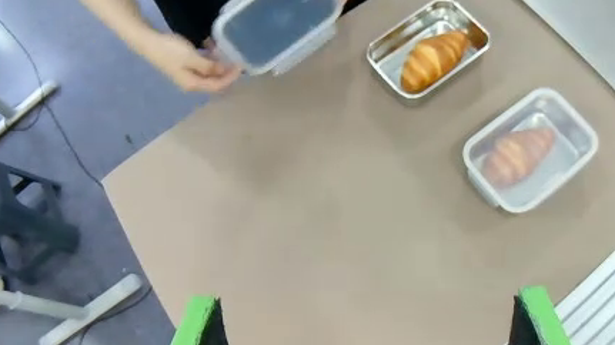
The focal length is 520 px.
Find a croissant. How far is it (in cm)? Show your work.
Pixel: (437, 54)
Edges: (420, 41), (444, 75)
Size in the image = sqrt((444 - 420)**2 + (75 - 41)**2) = 42 px
Physical size ~ 6.7 cm
Distance from the camera = focal length * physical size / size in the image = 520 * 6.7 / 42 = 83.0 cm
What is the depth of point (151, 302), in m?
1.63
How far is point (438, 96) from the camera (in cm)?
83.5
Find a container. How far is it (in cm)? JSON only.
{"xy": [542, 110], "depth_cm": 78.7}
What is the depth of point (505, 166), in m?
0.75
